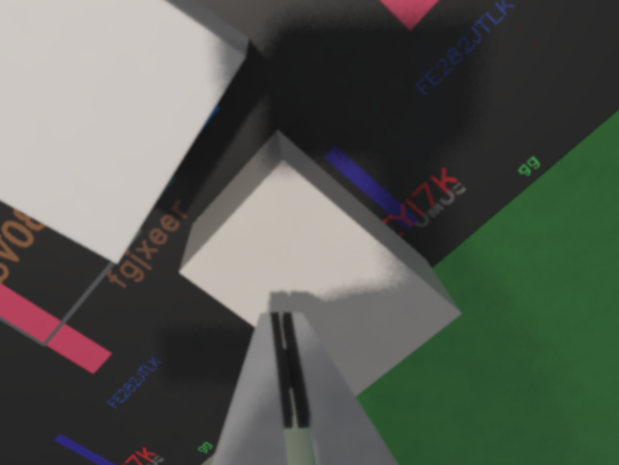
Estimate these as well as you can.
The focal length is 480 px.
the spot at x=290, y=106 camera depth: 15 centimetres.
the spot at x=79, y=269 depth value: 16 centimetres.
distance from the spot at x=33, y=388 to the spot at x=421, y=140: 17 centimetres.
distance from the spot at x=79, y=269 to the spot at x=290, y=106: 9 centimetres.
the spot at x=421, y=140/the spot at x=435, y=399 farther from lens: The spot at x=435, y=399.
